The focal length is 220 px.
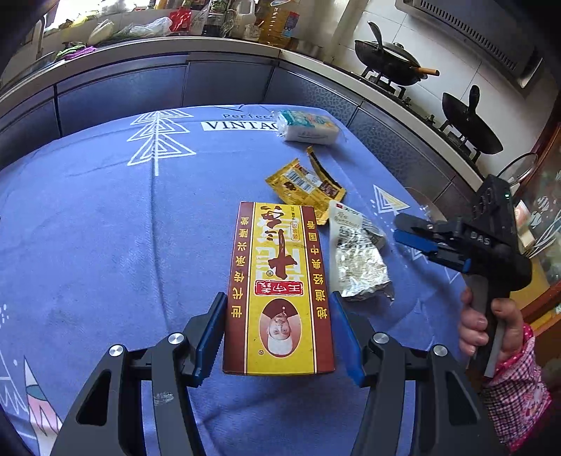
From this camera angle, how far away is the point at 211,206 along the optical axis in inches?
7.79

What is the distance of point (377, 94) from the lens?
0.484 m

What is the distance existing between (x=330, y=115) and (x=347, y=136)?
8.7 cm

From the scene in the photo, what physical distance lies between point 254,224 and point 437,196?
65.3cm

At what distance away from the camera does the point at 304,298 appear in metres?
0.115

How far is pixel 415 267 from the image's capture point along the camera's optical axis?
0.804 feet

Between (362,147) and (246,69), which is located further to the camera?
(246,69)

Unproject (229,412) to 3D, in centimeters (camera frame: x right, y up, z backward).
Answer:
(-3.3, -11.7, -11.0)

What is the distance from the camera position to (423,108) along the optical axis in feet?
2.414

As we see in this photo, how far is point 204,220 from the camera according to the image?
18.7 cm

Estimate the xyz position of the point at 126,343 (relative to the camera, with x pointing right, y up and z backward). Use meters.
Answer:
(-0.105, -0.072, -0.111)

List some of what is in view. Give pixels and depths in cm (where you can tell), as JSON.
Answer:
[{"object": "white tissue pack", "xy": [309, 126], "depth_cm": 29.4}, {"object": "blue tablecloth", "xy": [105, 210], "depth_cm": 15.8}, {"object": "crumpled silver-white wrapper", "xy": [358, 260]}]

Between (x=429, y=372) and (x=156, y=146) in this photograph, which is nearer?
(x=429, y=372)

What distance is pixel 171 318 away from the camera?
0.438ft

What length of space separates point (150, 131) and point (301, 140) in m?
0.229

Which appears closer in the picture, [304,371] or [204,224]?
[304,371]

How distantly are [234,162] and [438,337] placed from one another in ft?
1.123

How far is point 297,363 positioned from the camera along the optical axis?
9.1cm
